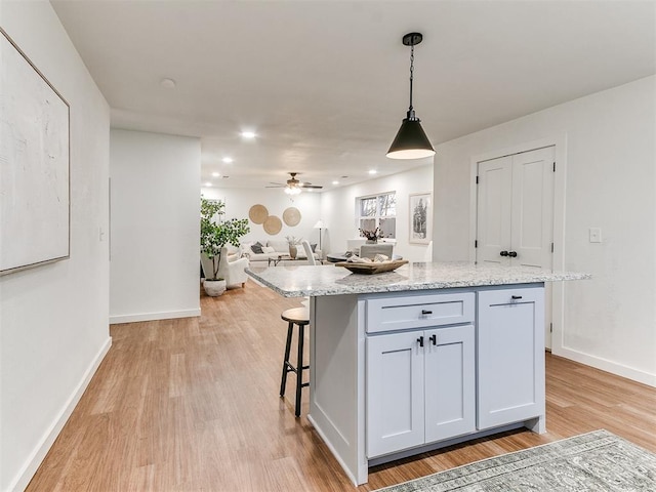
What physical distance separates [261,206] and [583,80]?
362 inches

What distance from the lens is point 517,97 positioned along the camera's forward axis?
11.0 feet

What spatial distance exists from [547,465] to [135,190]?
15.5 ft

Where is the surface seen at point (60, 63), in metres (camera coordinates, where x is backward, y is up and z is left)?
(-2.24, 1.10, 1.60)

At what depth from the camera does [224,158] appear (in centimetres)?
625

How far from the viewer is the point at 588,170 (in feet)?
10.9

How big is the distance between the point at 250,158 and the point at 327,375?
4.89m

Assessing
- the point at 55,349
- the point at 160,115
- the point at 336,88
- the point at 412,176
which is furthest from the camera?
the point at 412,176

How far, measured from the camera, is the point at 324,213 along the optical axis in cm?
1191

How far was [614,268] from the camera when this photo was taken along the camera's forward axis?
10.3 ft

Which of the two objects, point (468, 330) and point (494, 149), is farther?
point (494, 149)

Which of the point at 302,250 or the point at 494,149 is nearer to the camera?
the point at 494,149

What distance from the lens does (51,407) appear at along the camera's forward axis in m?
2.07

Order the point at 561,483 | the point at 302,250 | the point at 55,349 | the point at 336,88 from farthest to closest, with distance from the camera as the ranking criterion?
the point at 302,250 → the point at 336,88 → the point at 55,349 → the point at 561,483

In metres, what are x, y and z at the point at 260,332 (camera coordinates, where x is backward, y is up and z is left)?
(-4.29, -0.99, 0.77)

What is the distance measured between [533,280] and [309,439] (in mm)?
1517

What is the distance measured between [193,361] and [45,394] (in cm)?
142

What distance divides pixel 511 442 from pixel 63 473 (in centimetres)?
232

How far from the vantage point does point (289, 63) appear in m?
2.69

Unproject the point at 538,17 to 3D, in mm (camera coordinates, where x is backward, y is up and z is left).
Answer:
(-2123, 1295, -1196)

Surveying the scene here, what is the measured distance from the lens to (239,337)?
4090 mm

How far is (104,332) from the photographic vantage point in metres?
3.48

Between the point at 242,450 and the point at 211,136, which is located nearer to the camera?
the point at 242,450
